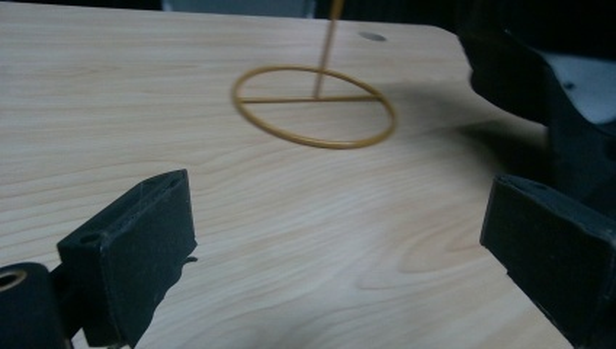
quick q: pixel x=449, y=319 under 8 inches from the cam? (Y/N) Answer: Y.
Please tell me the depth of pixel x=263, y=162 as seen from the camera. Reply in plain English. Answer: The camera is separated from pixel x=263, y=162 by 8.7 inches.
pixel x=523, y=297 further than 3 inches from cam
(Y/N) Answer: Y.
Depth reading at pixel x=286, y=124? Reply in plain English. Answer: The depth of pixel x=286, y=124 is 10.5 inches.
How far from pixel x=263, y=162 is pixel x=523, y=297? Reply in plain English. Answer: A straight line from pixel x=523, y=297 to pixel x=263, y=162 would be 6.9 inches long.
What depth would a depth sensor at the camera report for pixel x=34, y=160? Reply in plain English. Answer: The camera is separated from pixel x=34, y=160 by 7.3 inches.
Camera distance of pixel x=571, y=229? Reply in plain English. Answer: Pixel x=571, y=229 lies at roughly 2.6 inches from the camera.
